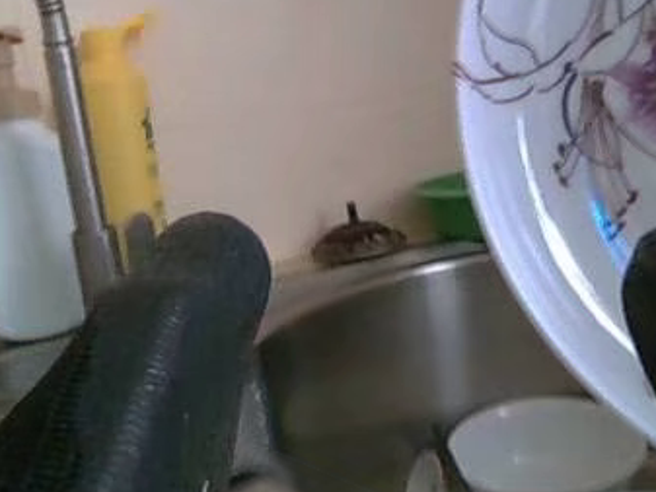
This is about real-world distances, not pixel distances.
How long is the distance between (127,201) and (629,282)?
0.47m

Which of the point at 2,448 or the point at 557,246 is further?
the point at 557,246

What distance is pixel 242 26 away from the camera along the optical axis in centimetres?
61.0

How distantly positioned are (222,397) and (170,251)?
17mm

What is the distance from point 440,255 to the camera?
61.0cm

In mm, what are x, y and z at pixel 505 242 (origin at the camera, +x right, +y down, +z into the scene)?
(42, -1, 186)

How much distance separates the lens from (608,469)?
0.48 m

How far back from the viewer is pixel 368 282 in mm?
575

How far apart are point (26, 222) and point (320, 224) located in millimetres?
242

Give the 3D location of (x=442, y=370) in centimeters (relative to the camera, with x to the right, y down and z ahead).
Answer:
(8.5, 9.1, 58.8)

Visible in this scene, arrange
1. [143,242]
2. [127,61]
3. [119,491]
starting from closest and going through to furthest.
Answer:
[119,491]
[143,242]
[127,61]

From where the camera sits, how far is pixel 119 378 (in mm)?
68

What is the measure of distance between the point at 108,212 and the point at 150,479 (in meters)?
0.49

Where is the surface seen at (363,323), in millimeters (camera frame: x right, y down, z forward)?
(25, 54, 562)

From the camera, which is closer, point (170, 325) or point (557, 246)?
point (170, 325)

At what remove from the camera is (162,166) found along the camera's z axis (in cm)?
59.3

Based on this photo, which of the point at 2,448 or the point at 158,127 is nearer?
the point at 2,448

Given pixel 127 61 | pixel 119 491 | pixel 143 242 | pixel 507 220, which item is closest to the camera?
pixel 119 491

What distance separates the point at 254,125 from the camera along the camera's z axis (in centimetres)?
62.5

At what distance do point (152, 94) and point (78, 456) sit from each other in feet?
1.79

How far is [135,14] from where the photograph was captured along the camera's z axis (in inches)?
22.41

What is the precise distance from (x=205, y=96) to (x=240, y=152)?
0.05m

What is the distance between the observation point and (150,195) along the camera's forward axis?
0.55 meters
